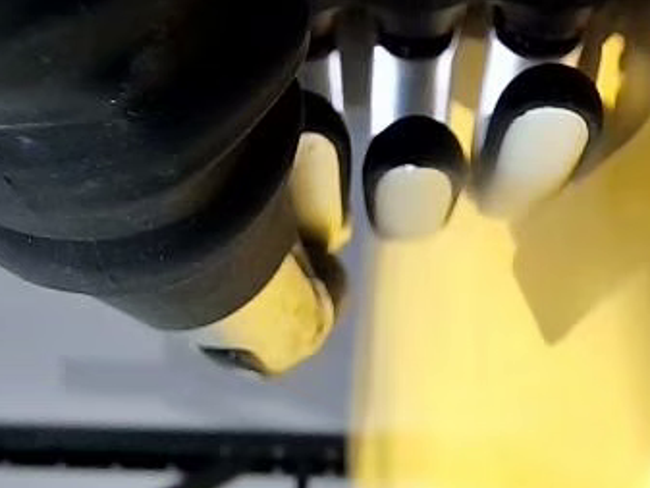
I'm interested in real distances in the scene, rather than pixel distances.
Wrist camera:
How far off is pixel (350,93) from pixel (496,172)?
Answer: 0.032 m
Depth check: is pixel (641,114) in front of pixel (280,201) from the camera's point of view? True or false?
Answer: False
Give me the depth of pixel (492,141).
Answer: 0.107 m
How far off is pixel (280,201) from pixel (492,141)?
Answer: 0.044 m
How far into the scene is pixel (496,172), counting from the camera?
Answer: 0.111 m
